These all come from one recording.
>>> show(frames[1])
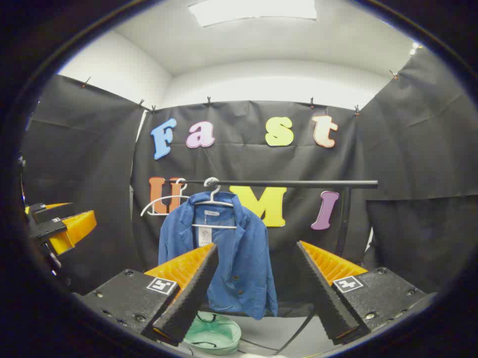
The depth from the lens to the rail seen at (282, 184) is 36.9 centimetres.
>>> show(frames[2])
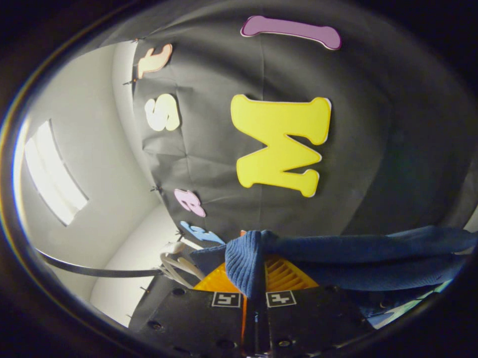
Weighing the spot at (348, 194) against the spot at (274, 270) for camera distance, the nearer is the spot at (274, 270).
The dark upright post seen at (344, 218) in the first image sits 25.2 centimetres from the camera.
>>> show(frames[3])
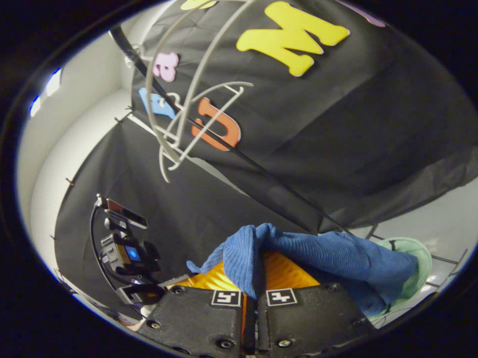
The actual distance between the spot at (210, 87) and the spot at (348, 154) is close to 70.3 centimetres.
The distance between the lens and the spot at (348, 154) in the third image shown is 56.5 centimetres.
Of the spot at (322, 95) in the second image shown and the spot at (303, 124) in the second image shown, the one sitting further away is the spot at (303, 124) in the second image shown.
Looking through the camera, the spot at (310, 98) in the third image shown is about 47.5 centimetres away.
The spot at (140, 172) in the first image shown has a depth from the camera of 110.5 centimetres.
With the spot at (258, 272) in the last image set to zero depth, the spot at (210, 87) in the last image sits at 52.4 centimetres.
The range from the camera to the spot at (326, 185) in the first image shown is 28.6 centimetres.
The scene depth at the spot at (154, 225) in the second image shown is 180.7 centimetres.
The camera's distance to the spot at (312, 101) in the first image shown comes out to 111.1 centimetres.
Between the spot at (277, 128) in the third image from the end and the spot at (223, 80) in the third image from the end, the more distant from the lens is the spot at (223, 80) in the third image from the end.
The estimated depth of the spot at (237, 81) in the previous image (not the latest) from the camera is 41.3 centimetres.
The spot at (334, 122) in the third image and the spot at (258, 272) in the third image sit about 62.3 centimetres from each other.
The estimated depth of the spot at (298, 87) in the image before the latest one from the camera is 34.0 centimetres.
